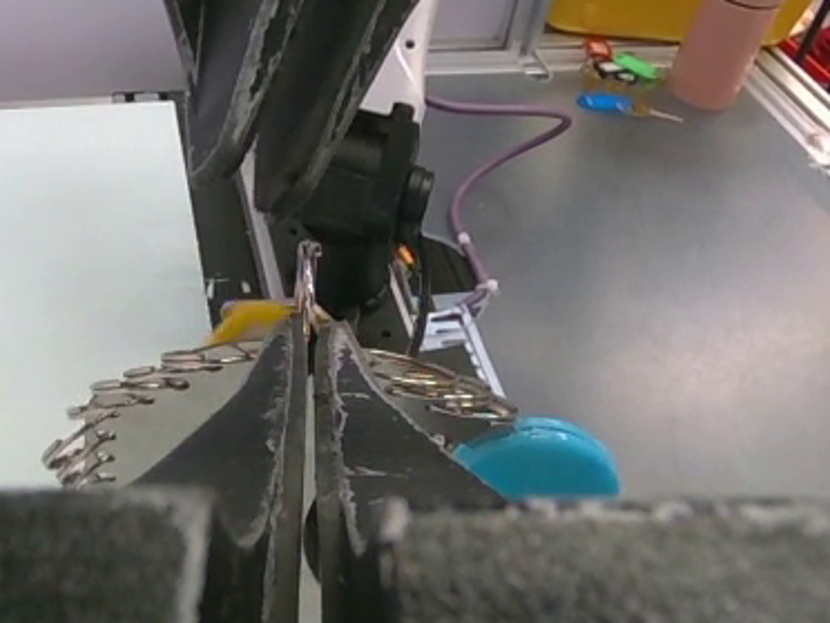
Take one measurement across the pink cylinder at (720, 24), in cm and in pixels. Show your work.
Actual size ≈ 6.0 cm
Endpoints: (698, 14), (761, 43)
Size in pixels = sqrt((761 - 698)^2 + (43 - 14)^2) = 69 px
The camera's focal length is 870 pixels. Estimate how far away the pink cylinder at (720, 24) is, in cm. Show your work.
Depth = focal length * actual size / size in pixels = 870 * 6.0 / 69 = 75.7 cm
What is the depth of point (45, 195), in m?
0.642
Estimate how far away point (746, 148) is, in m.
0.772
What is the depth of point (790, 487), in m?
0.509
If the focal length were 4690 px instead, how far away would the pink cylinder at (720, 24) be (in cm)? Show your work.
Depth = focal length * actual size / size in pixels = 4690 * 6.0 / 69 = 407.8 cm
